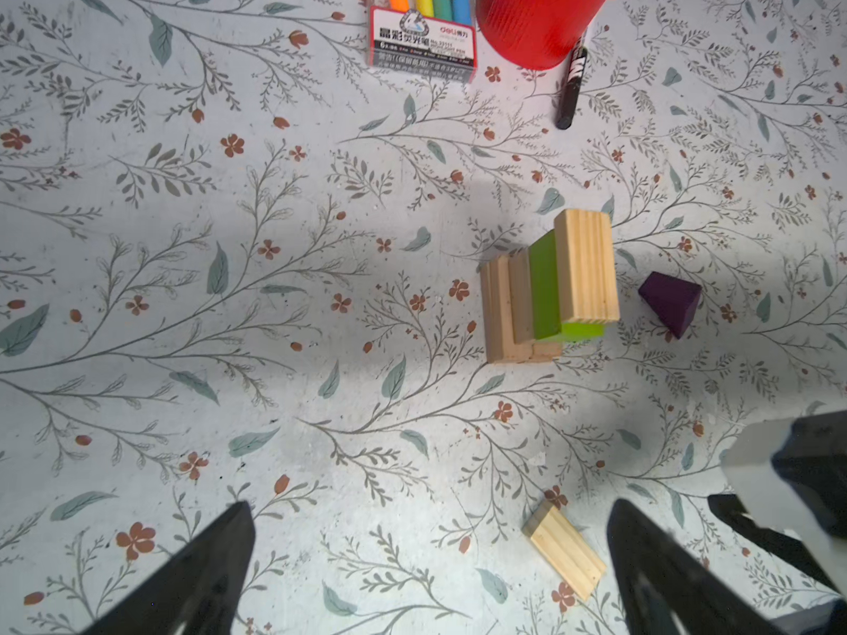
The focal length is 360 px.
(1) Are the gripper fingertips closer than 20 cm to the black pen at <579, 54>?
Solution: No
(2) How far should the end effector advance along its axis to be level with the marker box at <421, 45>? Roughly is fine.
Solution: 30 cm
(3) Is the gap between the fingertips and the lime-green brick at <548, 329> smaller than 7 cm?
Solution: No
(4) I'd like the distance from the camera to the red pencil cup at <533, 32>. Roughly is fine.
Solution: 31 cm
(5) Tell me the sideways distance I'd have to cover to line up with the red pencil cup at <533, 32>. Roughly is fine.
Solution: 10 cm to the right
